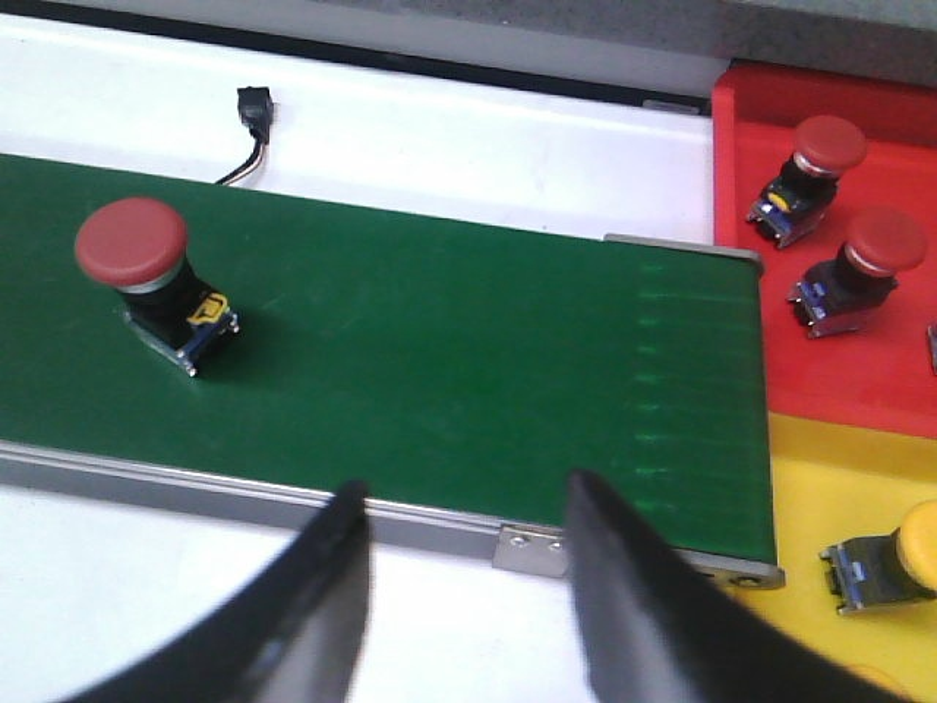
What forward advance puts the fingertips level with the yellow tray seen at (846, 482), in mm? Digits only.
223
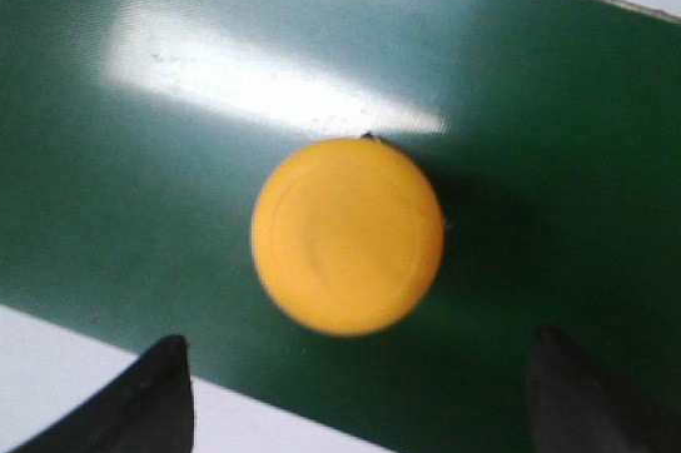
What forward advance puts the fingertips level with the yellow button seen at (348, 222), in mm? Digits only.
30
